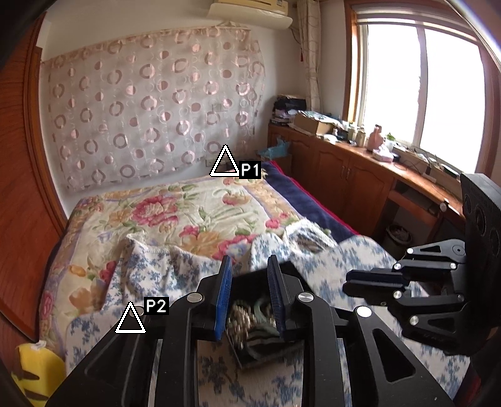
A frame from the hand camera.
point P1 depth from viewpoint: 2.04 m
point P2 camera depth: 0.06 m
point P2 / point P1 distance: 2.09 m
